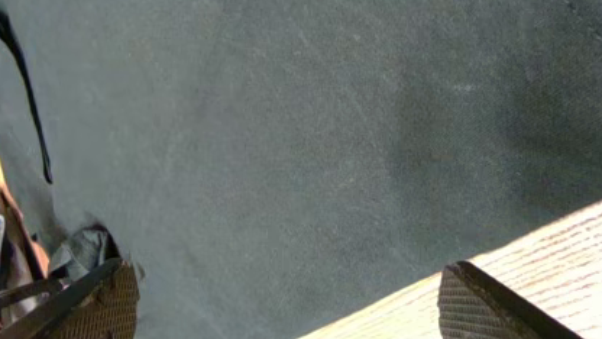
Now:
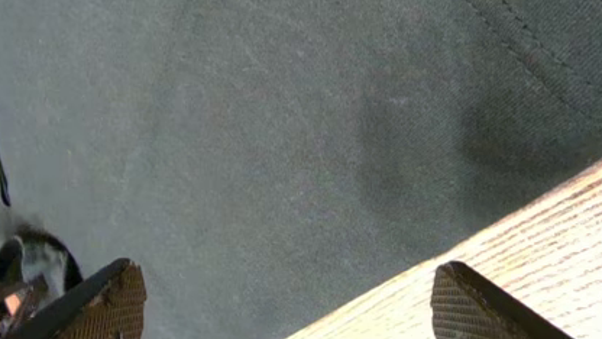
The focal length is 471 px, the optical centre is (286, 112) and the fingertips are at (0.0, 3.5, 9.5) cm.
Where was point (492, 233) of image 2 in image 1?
[554, 229]
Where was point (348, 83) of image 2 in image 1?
[407, 68]
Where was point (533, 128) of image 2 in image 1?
out of view
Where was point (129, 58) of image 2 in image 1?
[176, 40]
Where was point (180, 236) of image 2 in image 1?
[220, 220]
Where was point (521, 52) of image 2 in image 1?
out of view
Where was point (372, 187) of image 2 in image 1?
[428, 176]
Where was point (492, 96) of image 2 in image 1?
[573, 84]
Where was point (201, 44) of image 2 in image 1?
[252, 26]
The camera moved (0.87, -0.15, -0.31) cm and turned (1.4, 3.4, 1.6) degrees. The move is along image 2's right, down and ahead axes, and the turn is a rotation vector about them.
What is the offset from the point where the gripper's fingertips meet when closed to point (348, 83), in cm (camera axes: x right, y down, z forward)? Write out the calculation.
Same point in image 1: (407, 68)
Lens distortion: small
With the camera's turn undone = (407, 68) rotated by (-1.4, -3.4, -1.6) degrees = (376, 77)
Disparity in x = 376 - 348 = 28 px
Pixels from centre = 376 - 286 = 90 px
Depth = (focal length × move right - pixels from centre × move ahead) / disparity = (471 × 0.87 - 90 × (-0.31)) / 28 = (409.77 - (-27.9)) / 28 = 437.67 / 28 = 15.6 cm
Right of the camera = (x - centre x) × depth / focal length = (348 - 286) × 15.6 / 471 = 2.1 cm
Down from the camera = (y - centre y) × depth / focal length = (83 - 112) × 15.6 / 471 = -1.0 cm
Offset = (right, down, depth) - fingertips = (2.1, -1.0, 15.6) - (0.0, 3.5, 9.5) = (2.1, -4.5, 6.1) cm
Between the fingers? no
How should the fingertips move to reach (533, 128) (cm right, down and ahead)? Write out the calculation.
Same point in image 1: out of view, so can't triangulate
Depth ≈ 11.7 cm
Right of the camera = (x - centre x) × depth / focal length = (533 - 286) × 11.7 / 471 = 6.1 cm
Down from the camera = (y - centre y) × depth / focal length = (128 - 112) × 11.7 / 471 = 0.4 cm
Offset = (right, down, depth) - fingertips = (6.1, 0.4, 11.7) - (0.0, 3.5, 9.5) = (6.1, -3.1, 2.2) cm
Between the fingers? no
